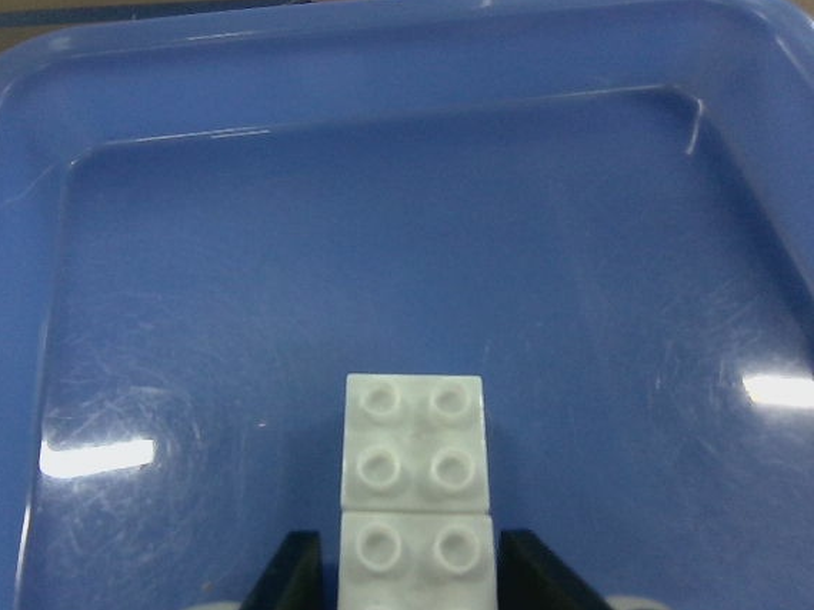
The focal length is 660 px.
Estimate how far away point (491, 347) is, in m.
0.184
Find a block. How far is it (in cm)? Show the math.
Location: (416, 453)
Edge pixels: (344, 443), (484, 443)
Size in pixels = 484 − 344 = 140 px
Actual size ≈ 3.1 cm
Depth = focal length × actual size ÷ size in pixels = 660 × 3.1 ÷ 140 = 14.6 cm
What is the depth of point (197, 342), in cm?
18.6
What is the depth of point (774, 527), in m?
0.157
